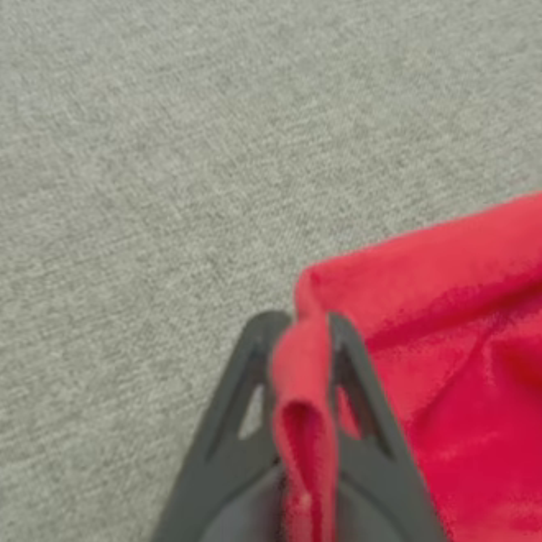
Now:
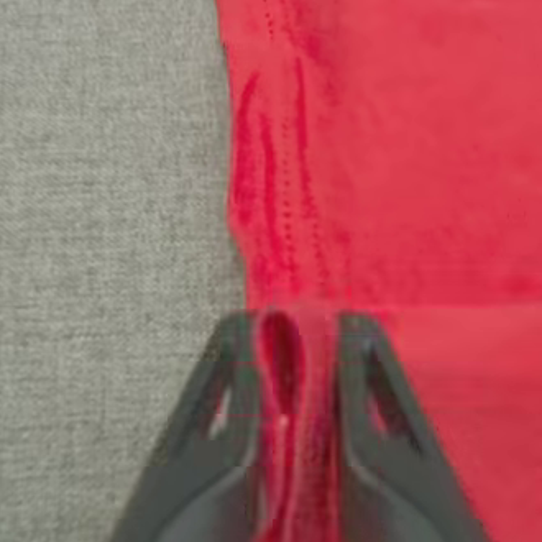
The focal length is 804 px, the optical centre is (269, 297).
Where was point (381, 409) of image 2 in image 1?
on the gripper
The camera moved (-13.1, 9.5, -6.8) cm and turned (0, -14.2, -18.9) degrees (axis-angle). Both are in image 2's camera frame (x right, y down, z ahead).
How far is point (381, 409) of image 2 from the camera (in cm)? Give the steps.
Same point in image 1: it moves with the camera, so can't triangulate
Depth by eye ≈ 9.3 cm
